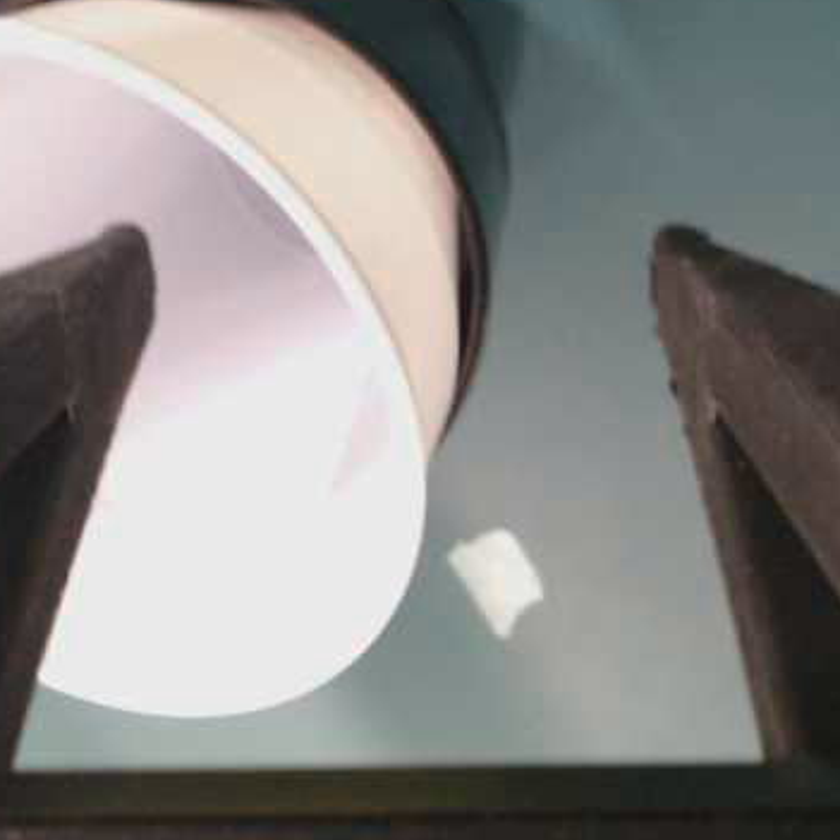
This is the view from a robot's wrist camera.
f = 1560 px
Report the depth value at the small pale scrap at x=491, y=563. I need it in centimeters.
26.7 cm
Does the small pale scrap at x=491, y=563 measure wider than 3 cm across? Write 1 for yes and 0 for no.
0
